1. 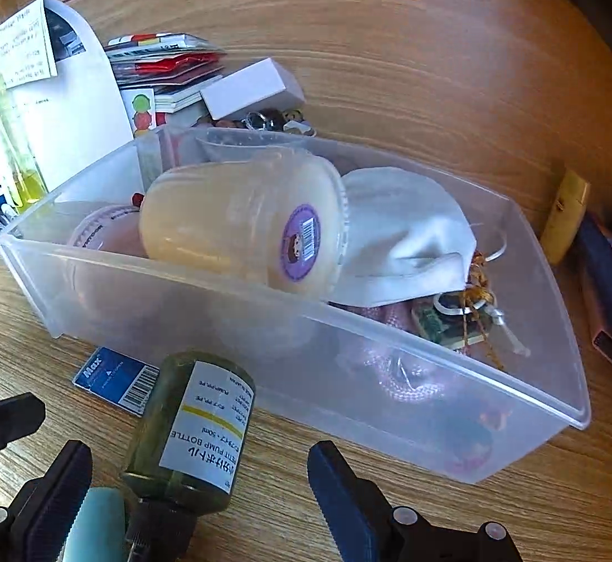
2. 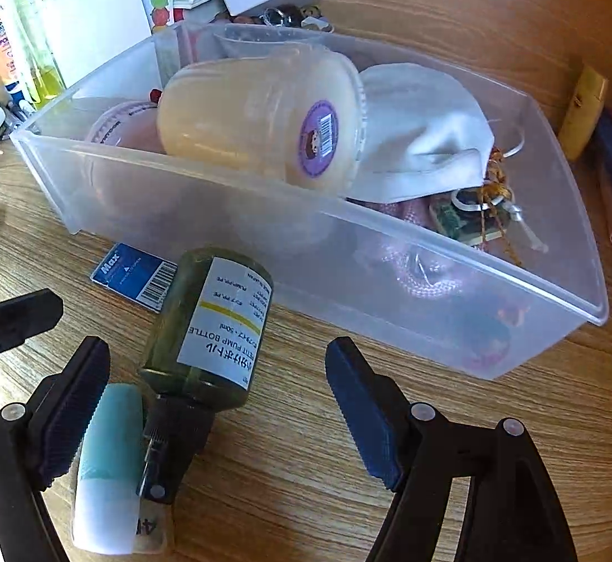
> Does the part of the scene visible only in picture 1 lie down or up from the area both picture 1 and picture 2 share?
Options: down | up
up
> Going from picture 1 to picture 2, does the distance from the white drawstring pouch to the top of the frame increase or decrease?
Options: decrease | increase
decrease
